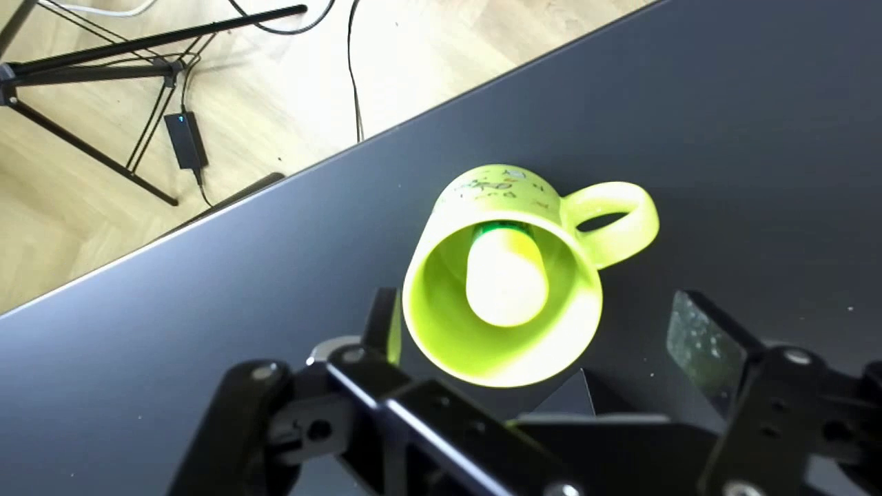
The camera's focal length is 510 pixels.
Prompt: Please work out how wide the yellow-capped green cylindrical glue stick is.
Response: about 1.2 inches

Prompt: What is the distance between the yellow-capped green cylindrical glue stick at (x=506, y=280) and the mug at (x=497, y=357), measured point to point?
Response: about 2.6 inches

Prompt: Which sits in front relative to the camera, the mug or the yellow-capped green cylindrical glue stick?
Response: the yellow-capped green cylindrical glue stick

